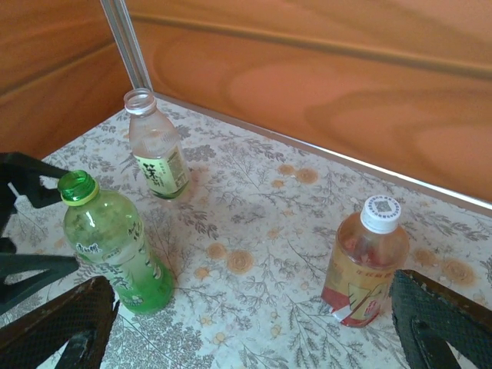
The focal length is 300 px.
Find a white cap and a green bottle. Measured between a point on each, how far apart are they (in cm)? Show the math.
White cap: at (381, 211), depth ≈ 24.4 cm
Green bottle: at (103, 227), depth ≈ 26.6 cm
Offset across the image ≈ 23.9 cm
Depth offset = 26.6 - 24.4 = 2.2 cm
Straight-line distance = sqrt(offset across the image^2 + depth offset^2) = sqrt(23.9^2 + 2.2^2) = 24.0 cm
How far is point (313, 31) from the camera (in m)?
0.480
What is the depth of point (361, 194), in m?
0.498
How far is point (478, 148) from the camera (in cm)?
44.5
